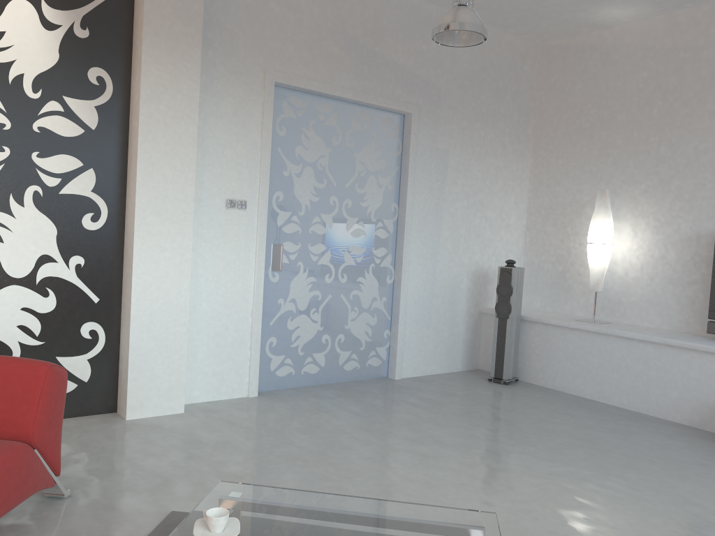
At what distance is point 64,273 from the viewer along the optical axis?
4001 millimetres

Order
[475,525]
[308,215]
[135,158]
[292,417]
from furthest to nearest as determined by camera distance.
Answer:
[308,215], [292,417], [135,158], [475,525]

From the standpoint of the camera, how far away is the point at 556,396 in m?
5.53

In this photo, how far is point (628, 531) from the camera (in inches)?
115

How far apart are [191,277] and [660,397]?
382 centimetres

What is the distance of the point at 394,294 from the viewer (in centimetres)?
582

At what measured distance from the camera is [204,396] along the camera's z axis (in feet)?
15.3

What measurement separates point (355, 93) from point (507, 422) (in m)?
2.94

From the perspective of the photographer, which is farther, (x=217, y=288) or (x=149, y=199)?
(x=217, y=288)

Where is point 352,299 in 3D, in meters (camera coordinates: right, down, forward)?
(-0.05, 0.28, 5.55)

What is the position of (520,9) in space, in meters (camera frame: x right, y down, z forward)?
(1.51, -2.39, 5.73)

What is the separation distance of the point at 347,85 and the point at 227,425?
2.92 m

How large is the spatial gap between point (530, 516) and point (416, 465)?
770mm

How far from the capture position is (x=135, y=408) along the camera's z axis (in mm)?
4141

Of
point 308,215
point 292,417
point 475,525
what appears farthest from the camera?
point 308,215

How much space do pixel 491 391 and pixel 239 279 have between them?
8.11ft

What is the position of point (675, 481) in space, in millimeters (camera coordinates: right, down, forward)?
(1849, 1244, 3600)

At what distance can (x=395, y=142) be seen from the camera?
571 centimetres

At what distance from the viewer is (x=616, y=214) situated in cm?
596

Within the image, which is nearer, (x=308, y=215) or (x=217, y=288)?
(x=217, y=288)

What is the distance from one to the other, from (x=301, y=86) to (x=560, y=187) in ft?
9.99

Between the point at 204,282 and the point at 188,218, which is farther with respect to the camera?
the point at 204,282

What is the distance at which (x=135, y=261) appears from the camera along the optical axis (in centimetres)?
407
